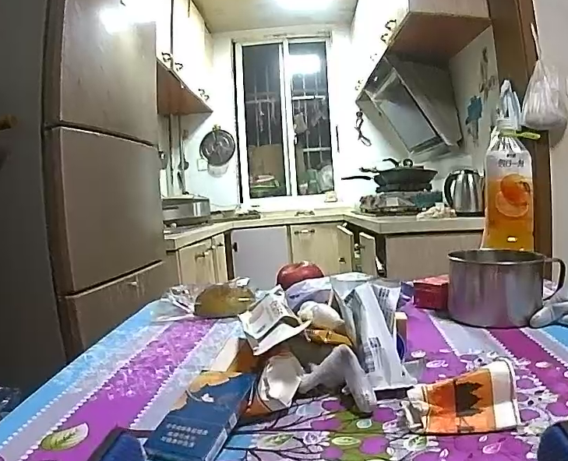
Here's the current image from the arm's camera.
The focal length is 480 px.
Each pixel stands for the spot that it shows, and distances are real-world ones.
> dist point (404, 100) to point (153, 211)?
184 cm
> Let me check the distance from point (194, 202) to point (112, 248).
It's about 220 cm.
> For this image, determine the depth of point (357, 268).
Somewhere near 221 cm.
> In the actual world, point (291, 19) is how far from point (189, 28)?
It comes to 97 cm.
> Which is nearer to us in this shot, point (189, 28) or point (112, 248)?
The nearer one is point (112, 248).
